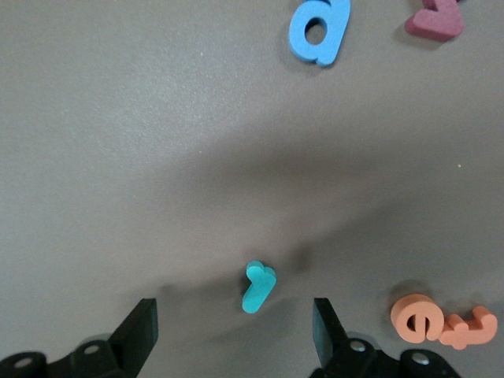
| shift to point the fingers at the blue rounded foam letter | right by 4.4 centimeters; up by 14.2 centimeters |
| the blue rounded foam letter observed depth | 13.1 centimeters |
